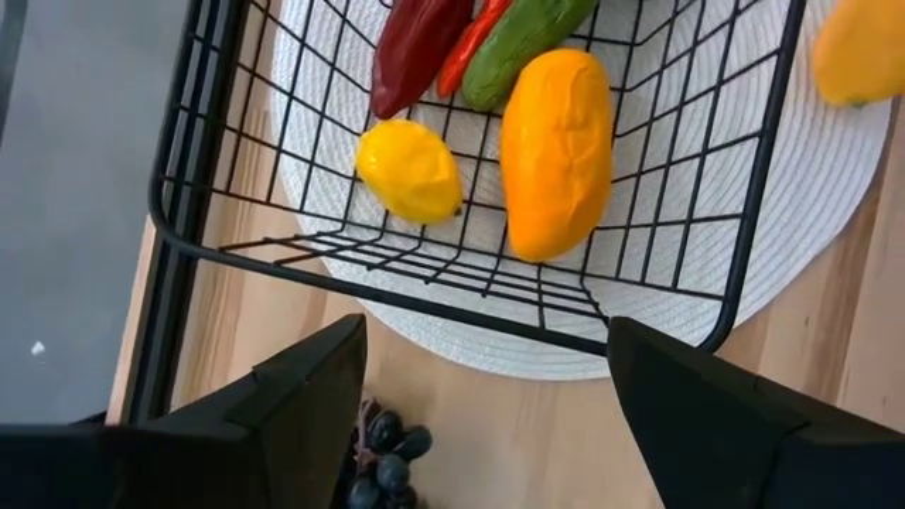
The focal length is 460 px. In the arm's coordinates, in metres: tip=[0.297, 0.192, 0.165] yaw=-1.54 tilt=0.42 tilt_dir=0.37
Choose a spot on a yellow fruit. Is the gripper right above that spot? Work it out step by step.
Yellow fruit: at (410, 168)
Going straight down, the gripper lands at: (507, 320)
Gap right in the picture ≈ -0.055 m
Gap up in the picture ≈ 0.074 m
Picture right, in the arm's axes = (cos(yaw), sin(yaw)) = (cos(-1.54), sin(-1.54)) = (0.031, -1.000)
Picture up, in the arm's axes = (-sin(yaw), cos(yaw)) = (1.000, 0.031)
Move = gap right × picture right + gap up × picture up = -0.055 × (0.031, -1.000) + 0.074 × (1.000, 0.031) = (0.072, 0.057) m
Target = tip + move = (0.297, 0.192) + (0.072, 0.057) = (0.369, 0.249) m
Distance to move = √(0.072² + 0.057²) = 0.092 m
Lined up (within 0.02 m)? 0.092 ≥ 0.02, so no
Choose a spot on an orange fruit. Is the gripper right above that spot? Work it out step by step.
Orange fruit: at (557, 150)
Going straight down, the gripper lands at: (507, 320)
Gap right in the picture ≈ 0.022 m
Gap up in the picture ≈ 0.077 m
Picture right, in the arm's axes = (cos(yaw), sin(yaw)) = (cos(-1.54), sin(-1.54)) = (0.031, -1.000)
Picture up, in the arm's axes = (-sin(yaw), cos(yaw)) = (1.000, 0.031)
Move = gap right × picture right + gap up × picture up = 0.022 × (0.031, -1.000) + 0.077 × (1.000, 0.031) = (0.078, -0.020) m
Target = tip + move = (0.297, 0.192) + (0.078, -0.020) = (0.375, 0.172) m
Distance to move = √(0.078² + (-0.020)²) = 0.081 m
Lined up (within 0.02 m)? 0.081 ≥ 0.02, so no
